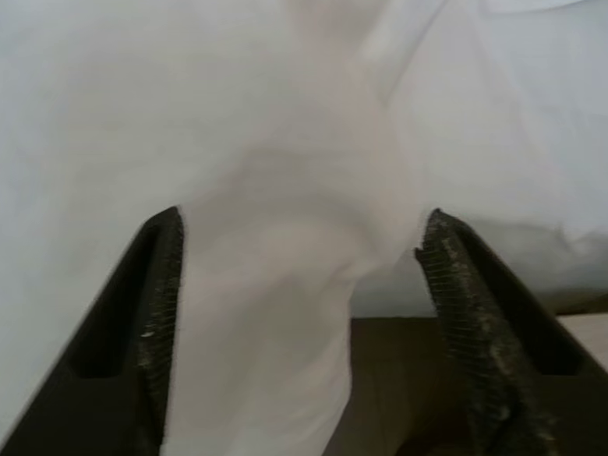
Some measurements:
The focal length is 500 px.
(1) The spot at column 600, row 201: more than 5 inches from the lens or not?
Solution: yes
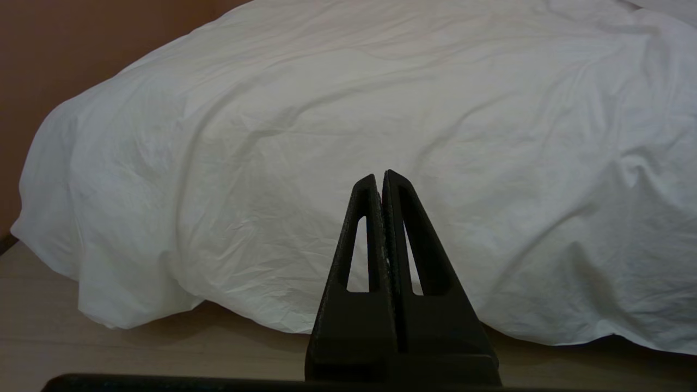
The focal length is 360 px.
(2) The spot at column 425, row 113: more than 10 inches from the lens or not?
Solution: yes
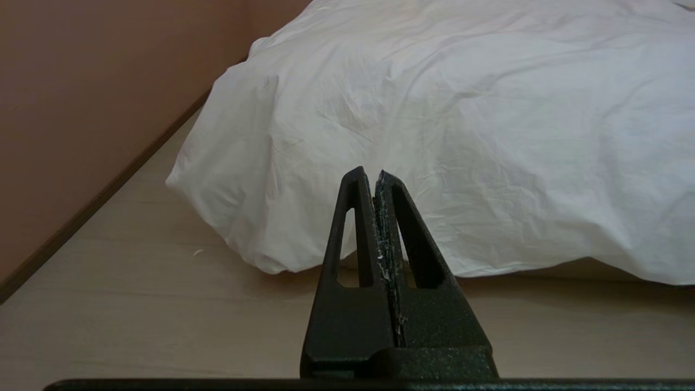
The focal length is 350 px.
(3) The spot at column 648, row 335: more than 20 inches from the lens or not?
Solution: yes
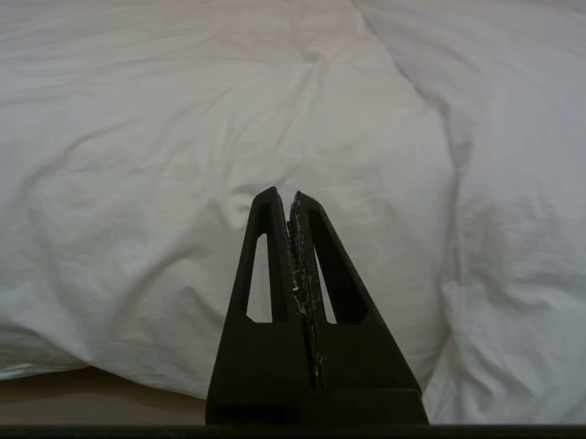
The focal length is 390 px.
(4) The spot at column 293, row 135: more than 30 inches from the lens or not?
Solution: no
